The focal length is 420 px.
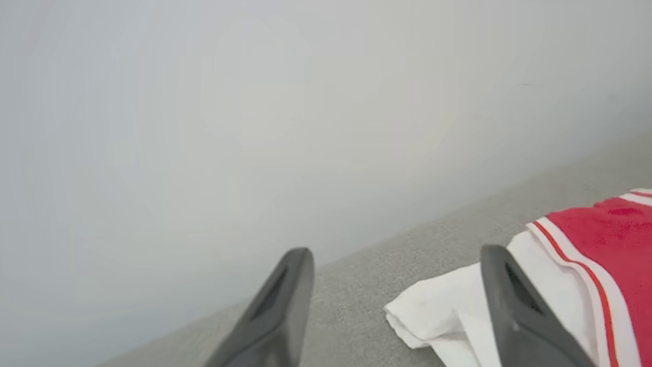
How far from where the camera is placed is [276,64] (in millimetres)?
398

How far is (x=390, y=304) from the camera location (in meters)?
0.270

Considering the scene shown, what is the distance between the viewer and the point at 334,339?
269 mm

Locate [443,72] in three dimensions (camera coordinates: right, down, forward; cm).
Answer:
(12.4, -11.9, 43.9)

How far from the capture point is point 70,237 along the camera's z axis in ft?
1.393

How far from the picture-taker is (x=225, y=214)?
0.451 m

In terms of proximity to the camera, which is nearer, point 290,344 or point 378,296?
point 290,344

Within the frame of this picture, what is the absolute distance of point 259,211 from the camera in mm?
459

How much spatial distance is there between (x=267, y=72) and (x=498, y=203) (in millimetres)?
236

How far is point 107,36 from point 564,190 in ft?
1.251

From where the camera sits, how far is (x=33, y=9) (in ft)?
1.112

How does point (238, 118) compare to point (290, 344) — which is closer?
point (290, 344)

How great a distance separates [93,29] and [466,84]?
1.132 feet

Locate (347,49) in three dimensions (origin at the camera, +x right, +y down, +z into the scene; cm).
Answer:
(2.1, -12.8, 40.6)

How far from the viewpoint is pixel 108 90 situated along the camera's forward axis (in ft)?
1.237

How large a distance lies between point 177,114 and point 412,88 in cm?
22.6

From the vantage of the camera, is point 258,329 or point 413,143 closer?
point 258,329

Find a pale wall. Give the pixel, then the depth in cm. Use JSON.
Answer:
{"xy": [199, 64], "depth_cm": 38.3}
